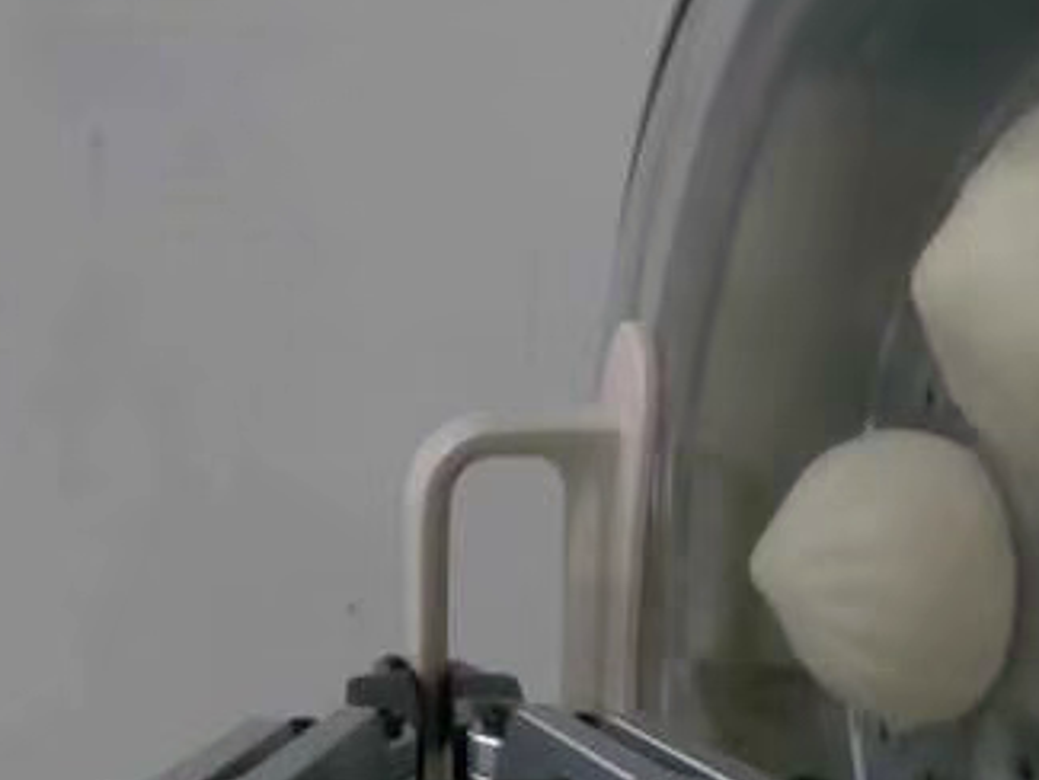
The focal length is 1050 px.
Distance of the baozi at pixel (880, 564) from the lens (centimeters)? 26.2 cm
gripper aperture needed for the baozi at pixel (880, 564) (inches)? 2.5 in
